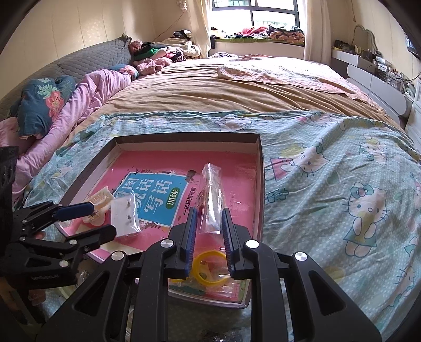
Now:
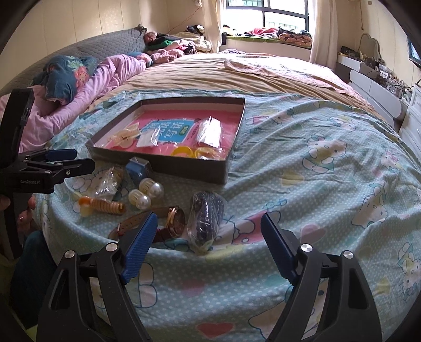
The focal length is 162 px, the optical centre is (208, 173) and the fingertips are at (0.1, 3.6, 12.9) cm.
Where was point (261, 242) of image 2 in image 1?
out of view
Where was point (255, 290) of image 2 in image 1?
out of view
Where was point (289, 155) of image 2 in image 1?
[329, 238]
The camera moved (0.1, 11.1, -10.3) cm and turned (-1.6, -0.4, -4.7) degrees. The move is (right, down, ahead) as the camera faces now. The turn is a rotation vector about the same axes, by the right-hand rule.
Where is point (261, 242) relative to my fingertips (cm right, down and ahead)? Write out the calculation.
Same point in image 1: out of view, so can't triangulate
Depth by eye ≈ 14.0 cm
Right of the camera ≈ 5.1 cm
Down from the camera ≈ 6.7 cm
Offset = (right, down, depth) - fingertips = (5.1, 6.7, 14.0) - (0.1, 3.6, 12.9) = (5.0, 3.1, 1.1) cm
Would closing now pinch that exact spot? no
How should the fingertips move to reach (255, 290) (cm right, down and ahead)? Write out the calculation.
Same point in image 1: out of view, so can't triangulate
Depth by eye ≈ 11.3 cm
Right of the camera ≈ 4.3 cm
Down from the camera ≈ 10.6 cm
Offset = (right, down, depth) - fingertips = (4.3, 10.6, 11.3) - (0.1, 3.6, 12.9) = (4.2, 7.0, -1.6) cm
Would closing now pinch that exact spot? no
